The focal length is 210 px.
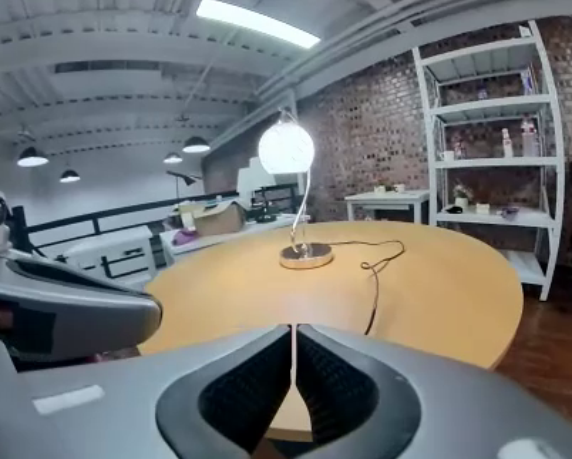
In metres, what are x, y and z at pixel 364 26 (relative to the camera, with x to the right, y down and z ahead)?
(0.843, -2.183, 1.686)

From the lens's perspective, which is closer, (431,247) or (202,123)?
(431,247)

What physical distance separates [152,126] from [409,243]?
601.8 cm

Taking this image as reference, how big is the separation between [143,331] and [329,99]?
3.389m

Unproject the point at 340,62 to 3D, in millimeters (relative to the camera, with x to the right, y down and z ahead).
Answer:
(753, -2321, 2458)

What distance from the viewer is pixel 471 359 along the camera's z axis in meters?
0.183

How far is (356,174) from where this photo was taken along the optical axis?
9.014 feet

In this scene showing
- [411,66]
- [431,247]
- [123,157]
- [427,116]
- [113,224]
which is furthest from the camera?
[123,157]

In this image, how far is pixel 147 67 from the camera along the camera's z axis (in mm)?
2187

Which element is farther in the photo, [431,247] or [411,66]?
[411,66]

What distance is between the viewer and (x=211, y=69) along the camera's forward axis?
2.825 metres

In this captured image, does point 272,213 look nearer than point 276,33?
Yes

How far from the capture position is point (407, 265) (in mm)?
466

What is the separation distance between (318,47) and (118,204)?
522.7 centimetres

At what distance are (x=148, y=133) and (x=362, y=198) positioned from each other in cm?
532.3

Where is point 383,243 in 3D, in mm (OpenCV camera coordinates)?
(312, 45, 651)

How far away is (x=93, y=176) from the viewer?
4028mm

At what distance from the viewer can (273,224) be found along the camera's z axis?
1.211m

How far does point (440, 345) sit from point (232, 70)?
13.280 feet

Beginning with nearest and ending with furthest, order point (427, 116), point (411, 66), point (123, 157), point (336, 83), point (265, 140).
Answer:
1. point (265, 140)
2. point (427, 116)
3. point (411, 66)
4. point (336, 83)
5. point (123, 157)

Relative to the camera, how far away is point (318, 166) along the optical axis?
3.258 metres

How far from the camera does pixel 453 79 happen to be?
58.42 inches

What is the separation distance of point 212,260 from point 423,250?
0.655 meters
